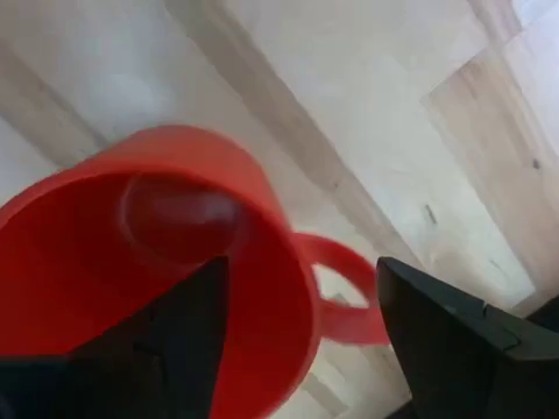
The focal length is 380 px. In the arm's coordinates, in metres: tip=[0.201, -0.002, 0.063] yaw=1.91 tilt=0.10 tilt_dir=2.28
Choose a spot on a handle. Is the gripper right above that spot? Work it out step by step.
Handle: at (319, 250)
Where the gripper would land: (286, 196)
Offset right in the image ~ 0.014 m
Offset up in the image ~ -0.022 m
Image right, in the arm's axes = (cos(yaw), sin(yaw)) = (cos(1.91), sin(1.91)) = (-0.333, 0.943)
Image up, in the arm's axes = (-sin(yaw), cos(yaw)) = (-0.943, -0.333)
Move = offset right * image right + offset up * image up = 0.014 * (-0.333, 0.943) + (-0.022) * (-0.943, -0.333) = (0.016, 0.021) m
New position = tip + move = (0.201, -0.002) + (0.016, 0.021) = (0.217, 0.019) m
Distance to move = sqrt(0.016**2 + 0.021**2) = 0.026 m
Lined up (within 0.02 m)? 0.026 >= 0.02, so no
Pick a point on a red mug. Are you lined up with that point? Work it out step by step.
Red mug: at (78, 255)
Where the gripper would land: (286, 196)
Offset right in the image ~ -0.087 m
Offset up in the image ~ -0.012 m
Image right, in the arm's axes = (cos(yaw), sin(yaw)) = (cos(1.91), sin(1.91)) = (-0.333, 0.943)
Image up, in the arm's axes = (-sin(yaw), cos(yaw)) = (-0.943, -0.333)
Move = offset right * image right + offset up * image up = -0.087 * (-0.333, 0.943) + (-0.012) * (-0.943, -0.333) = (0.040, -0.078) m
New position = tip + move = (0.201, -0.002) + (0.040, -0.078) = (0.241, -0.080) m
Distance to move = sqrt(0.040**2 + (-0.078)**2) = 0.088 m
Lined up (within 0.02 m)? 0.088 >= 0.02, so no
